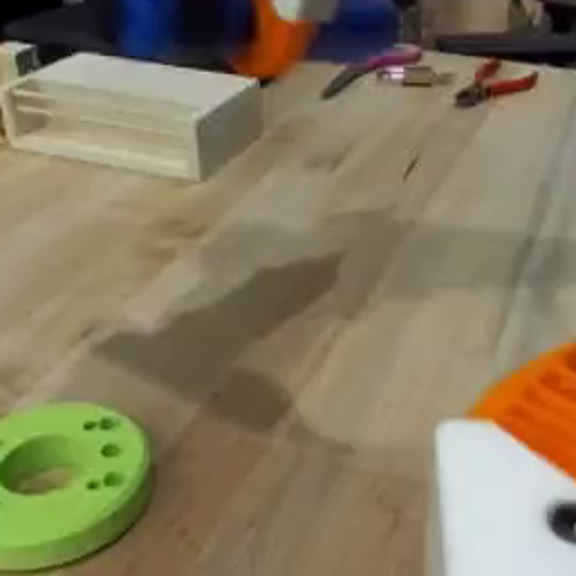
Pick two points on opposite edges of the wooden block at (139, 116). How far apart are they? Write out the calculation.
True size ≈ 21.0 cm
Edges: (6, 96), (259, 135)
Size in pixels = sqrt((259 - 6)^2 + (135 - 96)^2) = 256 px
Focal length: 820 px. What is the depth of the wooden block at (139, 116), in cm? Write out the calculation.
Depth = focal length * true size / size in pixels = 820 * 21.0 / 256 = 67.3 cm
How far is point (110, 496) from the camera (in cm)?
34.4
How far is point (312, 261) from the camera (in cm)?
55.4
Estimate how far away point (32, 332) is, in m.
0.473
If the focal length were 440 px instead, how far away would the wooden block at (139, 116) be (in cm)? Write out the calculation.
Depth = focal length * true size / size in pixels = 440 * 21.0 / 256 = 36.1 cm
